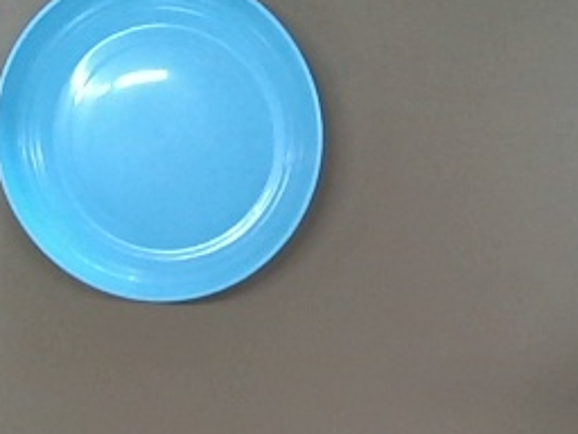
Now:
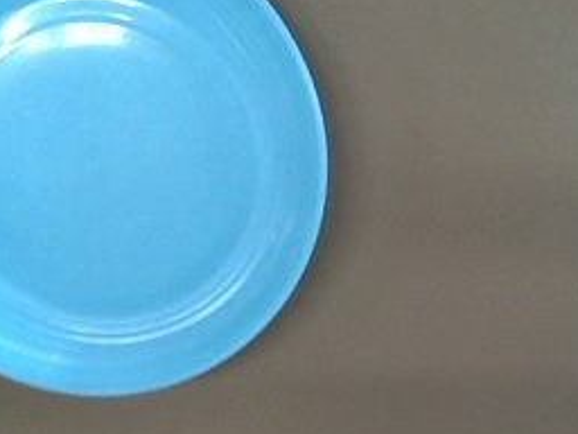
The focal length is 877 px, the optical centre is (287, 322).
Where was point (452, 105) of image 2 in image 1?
[408, 103]
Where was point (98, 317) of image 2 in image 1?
[159, 249]
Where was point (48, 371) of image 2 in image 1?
[123, 286]
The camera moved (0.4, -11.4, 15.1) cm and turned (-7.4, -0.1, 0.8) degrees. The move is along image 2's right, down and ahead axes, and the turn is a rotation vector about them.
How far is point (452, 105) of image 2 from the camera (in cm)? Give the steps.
In image 1: (408, 103)
Lens distortion: small
Without the rotation = (408, 103) rotated by (7.4, 0.1, -0.8) degrees = (411, -24)
Disparity in y = -24 − 105 = -129 px
Pixels from centre = -24 − 322 = -346 px
Depth = (focal length × move down − pixels from centre × move ahead) ÷ disparity = (877 × (-11.4) − (-346) × 15.1) ÷ (-129) = (-9997.8 − (-5224.6)) ÷ (-129) = -4773.2 ÷ (-129) = 37.0 cm
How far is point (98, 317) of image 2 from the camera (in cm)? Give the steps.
In image 1: (159, 249)
Lens distortion: small
Without the rotation = (159, 249) rotated by (7.4, 0.1, -0.8) degrees = (156, 135)
Disparity in y = 135 − 317 = -182 px
Pixels from centre = 135 − 322 = -187 px
Depth = (focal length × move down − pixels from centre × move ahead) ÷ disparity = (877 × (-11.4) − (-187) × 15.1) ÷ (-182) = (-9997.8 − (-2823.7)) ÷ (-182) = -7174.1 ÷ (-182) = 39.4 cm
